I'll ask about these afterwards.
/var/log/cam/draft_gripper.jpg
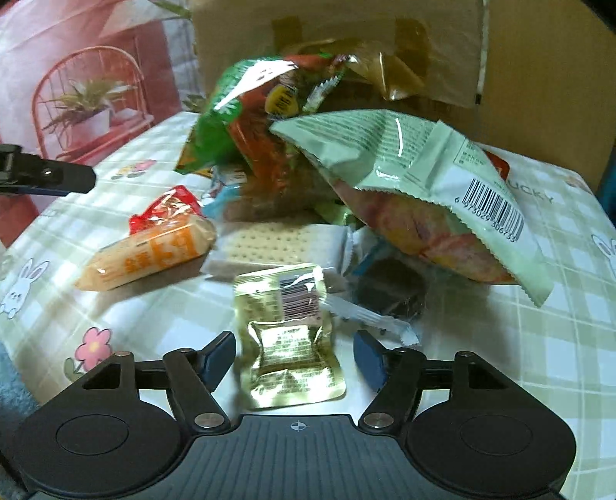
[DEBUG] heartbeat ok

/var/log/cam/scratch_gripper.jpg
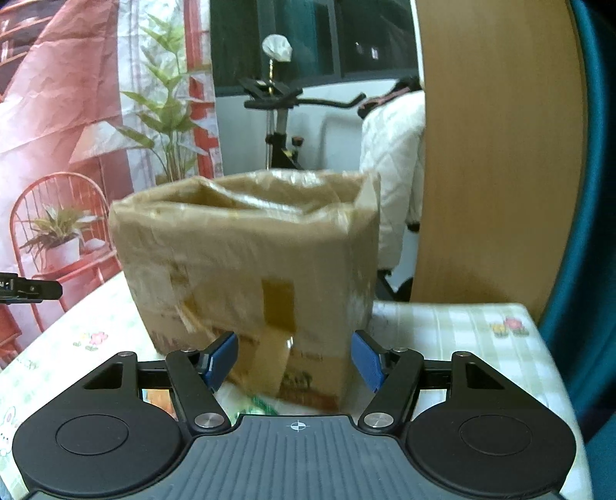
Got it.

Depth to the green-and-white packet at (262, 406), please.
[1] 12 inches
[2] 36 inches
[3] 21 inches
[1] 12 inches
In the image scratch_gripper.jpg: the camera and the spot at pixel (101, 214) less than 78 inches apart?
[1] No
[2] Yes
[2] Yes
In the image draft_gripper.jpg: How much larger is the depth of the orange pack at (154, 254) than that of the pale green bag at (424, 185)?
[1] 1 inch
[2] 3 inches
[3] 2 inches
[2] 3 inches
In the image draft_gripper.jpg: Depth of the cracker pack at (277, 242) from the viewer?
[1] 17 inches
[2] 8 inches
[2] 8 inches
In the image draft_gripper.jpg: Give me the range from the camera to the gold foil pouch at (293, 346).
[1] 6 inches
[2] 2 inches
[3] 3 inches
[1] 6 inches
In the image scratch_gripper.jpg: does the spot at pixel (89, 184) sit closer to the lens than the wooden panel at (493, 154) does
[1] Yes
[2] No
[2] No
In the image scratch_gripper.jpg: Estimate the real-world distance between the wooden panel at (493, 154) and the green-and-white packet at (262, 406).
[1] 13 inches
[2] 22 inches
[2] 22 inches
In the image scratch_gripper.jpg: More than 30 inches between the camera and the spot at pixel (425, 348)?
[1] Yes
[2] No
[2] No
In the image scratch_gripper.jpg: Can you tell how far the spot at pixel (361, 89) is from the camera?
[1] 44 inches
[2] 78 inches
[1] 44 inches
